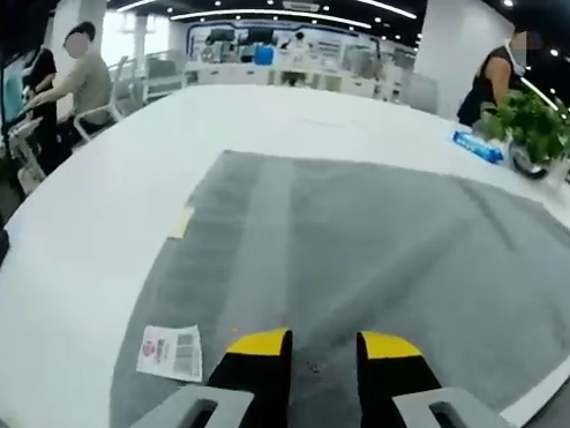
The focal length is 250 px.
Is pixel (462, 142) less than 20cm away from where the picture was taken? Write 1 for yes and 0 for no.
0
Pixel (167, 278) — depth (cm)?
~15.8cm
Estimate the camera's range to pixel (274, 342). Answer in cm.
~9.6cm
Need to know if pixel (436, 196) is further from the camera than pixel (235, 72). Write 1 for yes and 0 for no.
0
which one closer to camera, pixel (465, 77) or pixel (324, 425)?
pixel (324, 425)
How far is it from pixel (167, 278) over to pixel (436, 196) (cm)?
~32.4cm
